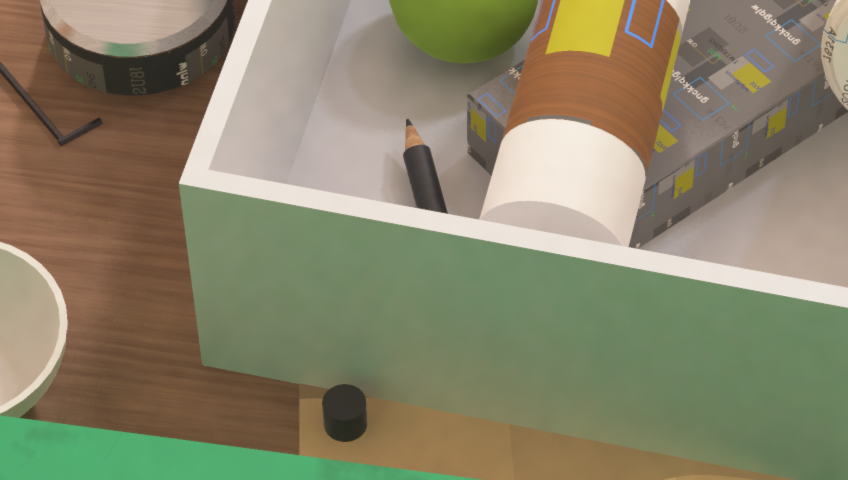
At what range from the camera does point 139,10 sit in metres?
1.300

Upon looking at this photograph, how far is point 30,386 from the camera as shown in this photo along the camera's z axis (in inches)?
46.32

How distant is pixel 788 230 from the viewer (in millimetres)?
1261

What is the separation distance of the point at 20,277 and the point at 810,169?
0.341 m

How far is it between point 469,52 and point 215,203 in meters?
0.196

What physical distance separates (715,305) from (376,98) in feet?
0.832

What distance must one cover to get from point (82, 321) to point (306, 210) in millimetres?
159

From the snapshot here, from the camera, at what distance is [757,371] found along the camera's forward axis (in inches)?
44.70

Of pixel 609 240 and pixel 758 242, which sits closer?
pixel 609 240

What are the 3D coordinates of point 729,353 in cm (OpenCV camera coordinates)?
(11.6, 4.3, 113.1)

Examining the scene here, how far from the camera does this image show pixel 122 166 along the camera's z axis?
50.85 inches

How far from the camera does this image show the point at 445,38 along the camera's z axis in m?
1.285

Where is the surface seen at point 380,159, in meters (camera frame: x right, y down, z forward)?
(-0.019, -0.035, 1.288)

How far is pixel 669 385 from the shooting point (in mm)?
1157

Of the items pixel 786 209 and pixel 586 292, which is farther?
pixel 786 209

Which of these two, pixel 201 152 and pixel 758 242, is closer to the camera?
pixel 201 152

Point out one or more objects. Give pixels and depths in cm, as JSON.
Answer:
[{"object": "cap", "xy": [344, 413], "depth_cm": 119.0}]

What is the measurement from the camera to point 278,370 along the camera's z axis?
1216 millimetres
